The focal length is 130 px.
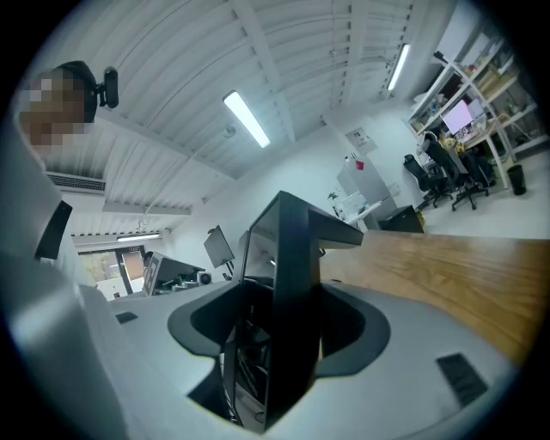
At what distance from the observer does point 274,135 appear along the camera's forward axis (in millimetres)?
2386

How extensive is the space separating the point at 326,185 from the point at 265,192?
1260 mm

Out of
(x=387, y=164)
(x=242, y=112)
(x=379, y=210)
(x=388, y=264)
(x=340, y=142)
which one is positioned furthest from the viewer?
(x=340, y=142)

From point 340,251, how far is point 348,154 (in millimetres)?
2402

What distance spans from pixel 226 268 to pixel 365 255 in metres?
2.982

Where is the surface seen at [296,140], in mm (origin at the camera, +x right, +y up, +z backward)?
(442, 1682, -2589)

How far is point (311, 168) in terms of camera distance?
8.112ft

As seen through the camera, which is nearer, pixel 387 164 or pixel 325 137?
pixel 387 164

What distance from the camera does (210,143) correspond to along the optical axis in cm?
184.3

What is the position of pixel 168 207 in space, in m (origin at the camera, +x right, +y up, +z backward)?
(-2.697, 0.234, -2.709)

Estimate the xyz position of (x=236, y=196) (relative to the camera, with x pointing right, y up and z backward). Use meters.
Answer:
(-0.914, 0.478, -2.923)

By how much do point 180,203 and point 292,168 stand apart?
9.421 feet

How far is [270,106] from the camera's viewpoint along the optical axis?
5.563ft

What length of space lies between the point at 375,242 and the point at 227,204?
9.814ft

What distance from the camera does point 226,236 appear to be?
2958mm

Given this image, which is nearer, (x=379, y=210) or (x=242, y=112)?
(x=242, y=112)

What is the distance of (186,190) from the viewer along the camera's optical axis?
8.345ft

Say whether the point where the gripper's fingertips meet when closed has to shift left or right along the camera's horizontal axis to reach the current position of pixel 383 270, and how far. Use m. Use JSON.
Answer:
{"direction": "right", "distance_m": 0.355}

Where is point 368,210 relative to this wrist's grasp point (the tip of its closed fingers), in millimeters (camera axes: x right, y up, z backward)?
(1049, 129, -1174)

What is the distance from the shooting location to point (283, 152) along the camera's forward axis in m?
2.658

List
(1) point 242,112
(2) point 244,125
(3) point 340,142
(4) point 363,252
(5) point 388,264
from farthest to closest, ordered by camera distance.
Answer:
(3) point 340,142
(2) point 244,125
(1) point 242,112
(4) point 363,252
(5) point 388,264

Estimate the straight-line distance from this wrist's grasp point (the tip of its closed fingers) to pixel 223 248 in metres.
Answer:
2.424

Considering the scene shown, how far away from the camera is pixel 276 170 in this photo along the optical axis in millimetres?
2679

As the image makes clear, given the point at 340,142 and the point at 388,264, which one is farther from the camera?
the point at 340,142

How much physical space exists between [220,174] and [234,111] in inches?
61.08

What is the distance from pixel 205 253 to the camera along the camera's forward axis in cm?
312.4

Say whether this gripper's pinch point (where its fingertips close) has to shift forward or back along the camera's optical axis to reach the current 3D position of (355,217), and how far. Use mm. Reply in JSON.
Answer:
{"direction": "forward", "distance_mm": 1215}
